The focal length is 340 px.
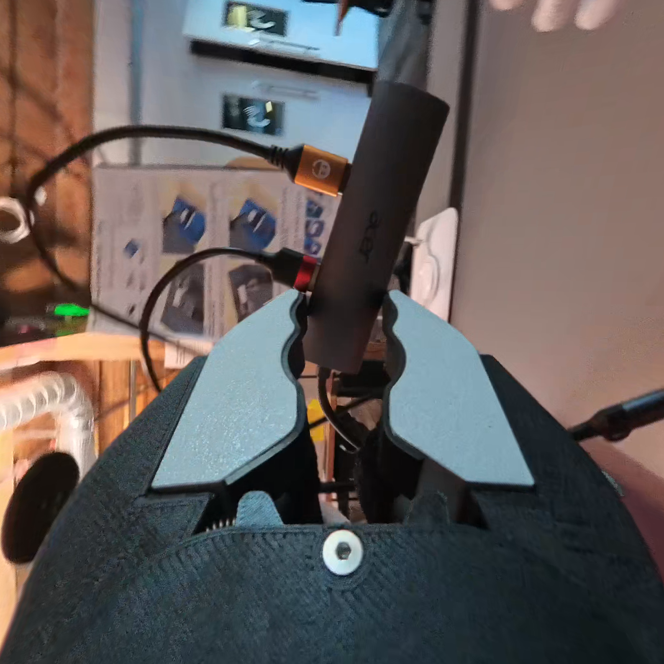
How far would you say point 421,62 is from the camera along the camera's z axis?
266.9cm

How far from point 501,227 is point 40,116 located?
4.65m

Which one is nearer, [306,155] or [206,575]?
[206,575]

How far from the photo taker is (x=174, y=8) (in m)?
4.11

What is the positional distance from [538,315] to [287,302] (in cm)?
30.2

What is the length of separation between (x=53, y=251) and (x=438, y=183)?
14.517ft

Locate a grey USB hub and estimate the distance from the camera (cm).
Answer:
(378, 215), 12.3 cm

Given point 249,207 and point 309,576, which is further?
point 249,207

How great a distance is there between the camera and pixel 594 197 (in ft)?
0.87

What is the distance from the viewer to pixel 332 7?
4259mm

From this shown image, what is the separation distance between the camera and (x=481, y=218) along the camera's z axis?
1.420ft

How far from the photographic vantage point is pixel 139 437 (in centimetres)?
7.4

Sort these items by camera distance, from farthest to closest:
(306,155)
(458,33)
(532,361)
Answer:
1. (458,33)
2. (532,361)
3. (306,155)

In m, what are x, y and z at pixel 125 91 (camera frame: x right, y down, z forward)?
(-2.473, -2.920, 4.087)

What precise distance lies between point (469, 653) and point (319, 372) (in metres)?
0.12

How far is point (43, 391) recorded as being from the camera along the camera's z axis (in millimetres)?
2504

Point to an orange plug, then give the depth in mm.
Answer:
[322, 174], 128 mm

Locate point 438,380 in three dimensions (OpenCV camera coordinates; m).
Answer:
(0.027, 0.012, 0.084)

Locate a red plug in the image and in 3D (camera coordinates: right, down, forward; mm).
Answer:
[297,271], at (-13, -25, 138)

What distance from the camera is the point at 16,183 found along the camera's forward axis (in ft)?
10.28
